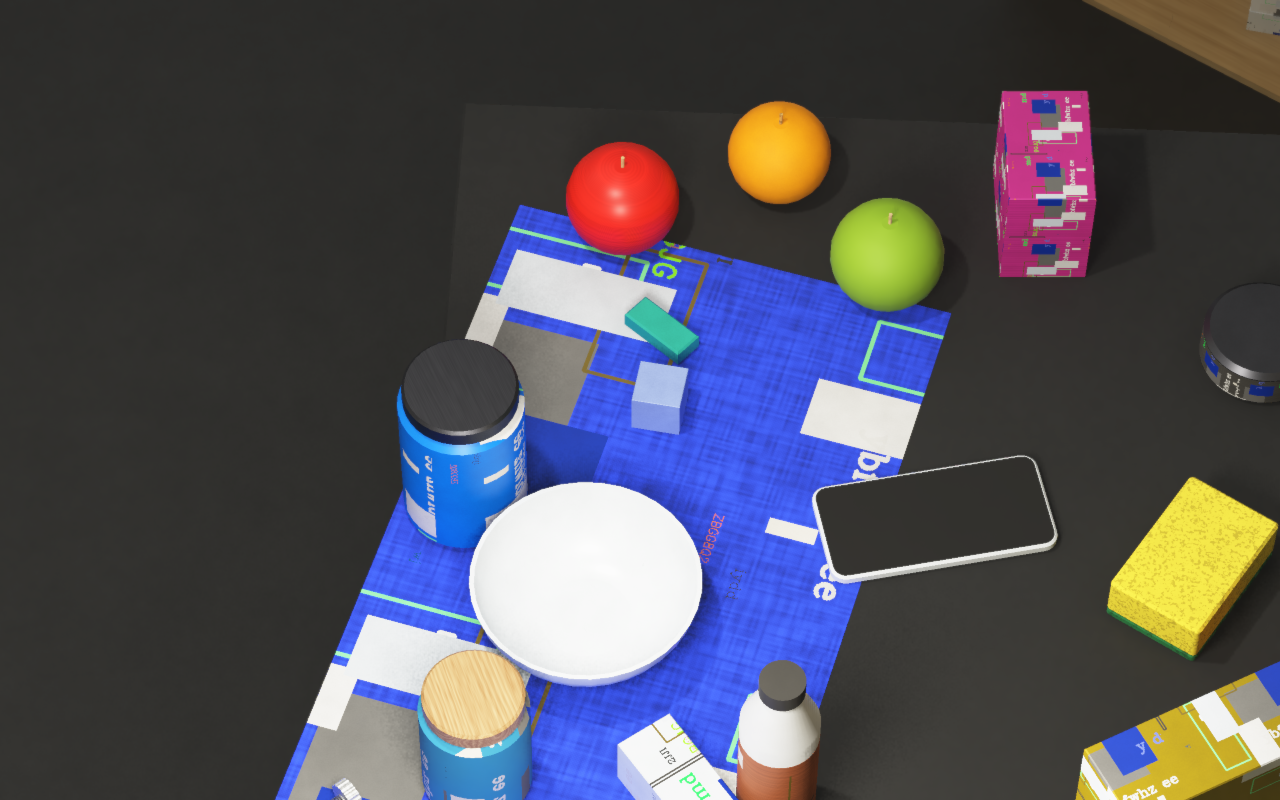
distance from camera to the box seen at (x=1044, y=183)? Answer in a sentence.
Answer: The box seen at (x=1044, y=183) sits 306 centimeters from the camera.
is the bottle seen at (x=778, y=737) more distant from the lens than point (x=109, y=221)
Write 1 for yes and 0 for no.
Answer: 0
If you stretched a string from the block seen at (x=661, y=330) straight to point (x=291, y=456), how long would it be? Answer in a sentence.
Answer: distance from the block seen at (x=661, y=330) to point (x=291, y=456) is roughly 88 centimeters
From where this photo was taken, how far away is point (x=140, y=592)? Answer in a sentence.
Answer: Point (x=140, y=592) appears at a camera distance of 381 centimeters.
